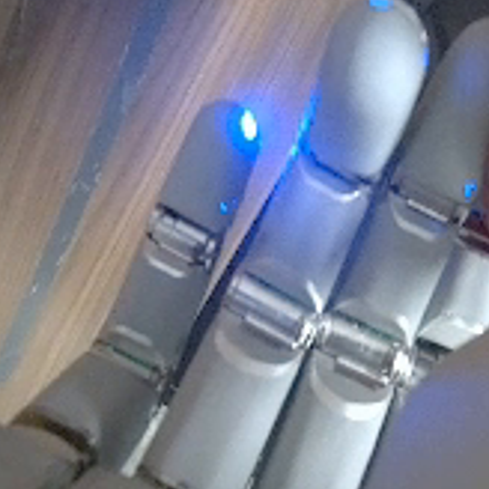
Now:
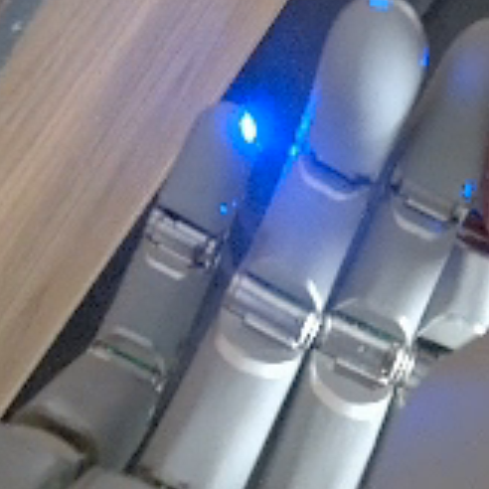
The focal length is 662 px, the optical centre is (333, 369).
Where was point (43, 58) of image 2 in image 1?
out of view
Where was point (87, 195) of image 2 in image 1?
[304, 30]
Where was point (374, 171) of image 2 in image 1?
moved
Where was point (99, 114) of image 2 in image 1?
out of view
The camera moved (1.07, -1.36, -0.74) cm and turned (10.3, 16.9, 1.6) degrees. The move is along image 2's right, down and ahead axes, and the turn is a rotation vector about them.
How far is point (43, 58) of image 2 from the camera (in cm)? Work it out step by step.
Match in image 1: out of view, so can't triangulate
Estimated depth: about 26.9 cm
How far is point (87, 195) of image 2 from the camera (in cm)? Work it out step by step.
Match in image 1: (304, 30)
Lens distortion: small, but non-square pixels can throw off triangulation
Estimated depth: about 39.1 cm
